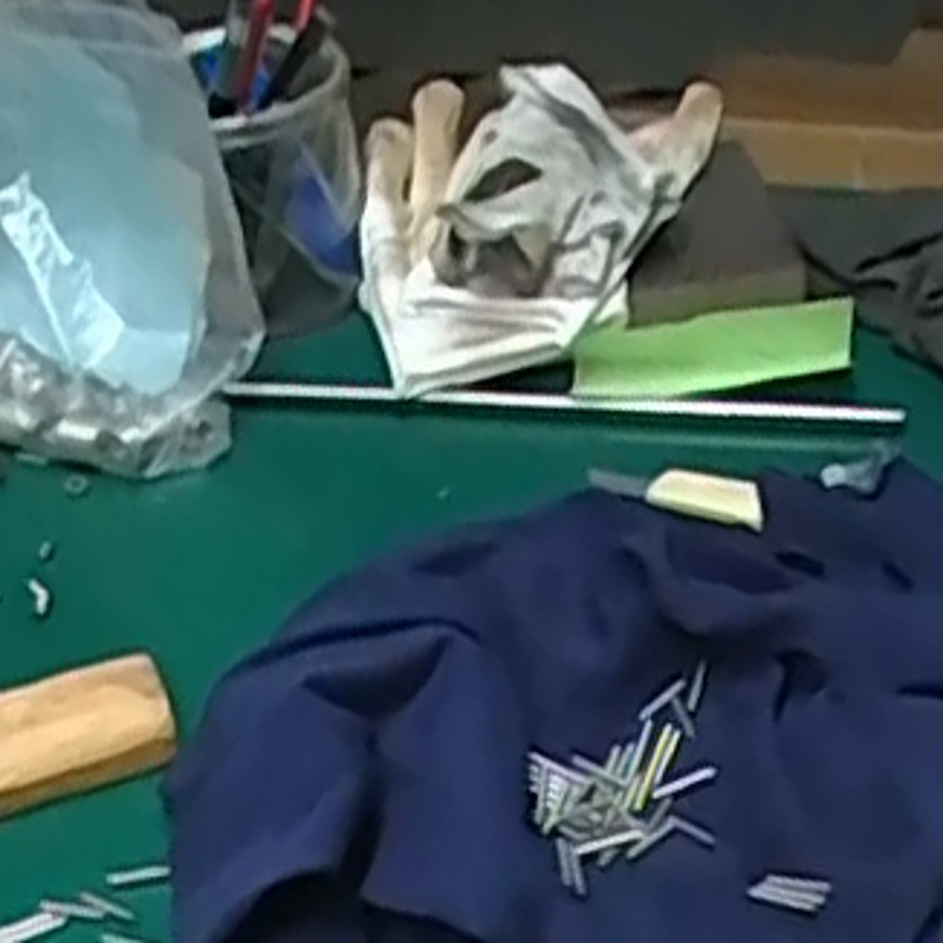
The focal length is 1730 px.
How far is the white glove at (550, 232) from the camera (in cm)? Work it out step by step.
Edges: (365, 144), (715, 144)
Actual size ≈ 12.9 cm
Size in the image = 715 − 365 = 350 px
Depth = focal length × actual size ÷ size in the image = 1730 × 12.9 ÷ 350 = 63.8 cm
